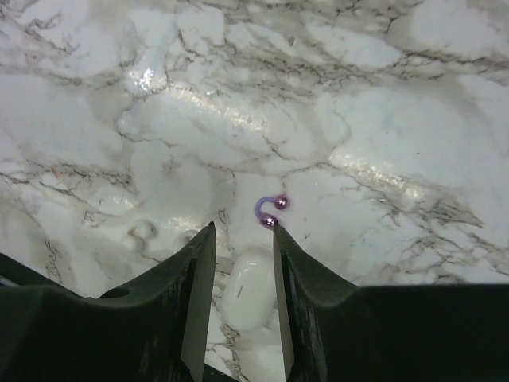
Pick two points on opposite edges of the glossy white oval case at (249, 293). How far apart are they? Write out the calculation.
Real span ≈ 6.3 cm
Opposite edges: (238, 330), (263, 253)
Span in pixels = √((263 - 238)² + (330 - 253)²) = 81 px
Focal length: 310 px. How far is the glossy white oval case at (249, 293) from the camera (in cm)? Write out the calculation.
Depth = focal length · real span / span in pixels = 310 · 6.3 / 81 = 24.1 cm
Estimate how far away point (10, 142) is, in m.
0.28
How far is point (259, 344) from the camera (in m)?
0.26
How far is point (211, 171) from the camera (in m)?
0.26
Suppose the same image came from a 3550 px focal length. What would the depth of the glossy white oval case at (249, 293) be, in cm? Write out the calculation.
Depth = focal length · real span / span in pixels = 3550 · 6.3 / 81 = 276.1 cm
